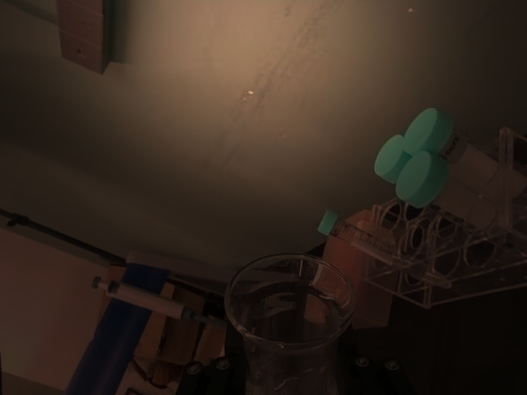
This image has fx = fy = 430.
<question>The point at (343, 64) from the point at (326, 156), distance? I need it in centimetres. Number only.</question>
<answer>27.6</answer>
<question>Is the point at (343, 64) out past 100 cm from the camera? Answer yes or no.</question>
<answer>No</answer>
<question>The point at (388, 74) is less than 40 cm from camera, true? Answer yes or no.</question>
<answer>No</answer>
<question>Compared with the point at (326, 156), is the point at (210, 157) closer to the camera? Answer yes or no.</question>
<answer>No</answer>
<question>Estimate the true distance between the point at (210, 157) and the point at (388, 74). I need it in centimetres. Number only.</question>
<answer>54.2</answer>
